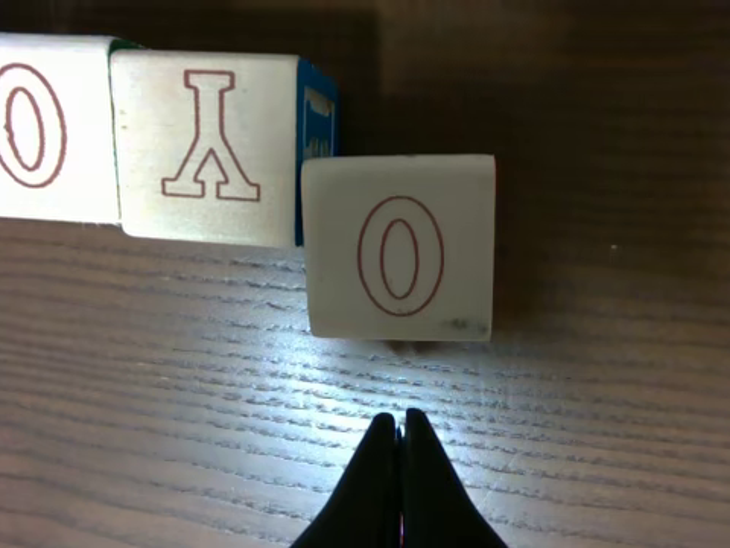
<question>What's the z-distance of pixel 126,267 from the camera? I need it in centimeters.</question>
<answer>11.8</answer>
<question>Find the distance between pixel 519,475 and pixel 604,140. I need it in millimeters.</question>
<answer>78</answer>
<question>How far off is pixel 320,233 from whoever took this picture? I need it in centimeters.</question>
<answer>7.7</answer>
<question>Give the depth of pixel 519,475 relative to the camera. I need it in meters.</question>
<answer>0.115</answer>
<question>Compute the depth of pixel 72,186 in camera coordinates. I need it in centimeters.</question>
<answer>8.3</answer>
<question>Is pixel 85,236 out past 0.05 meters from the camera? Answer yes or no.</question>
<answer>Yes.</answer>
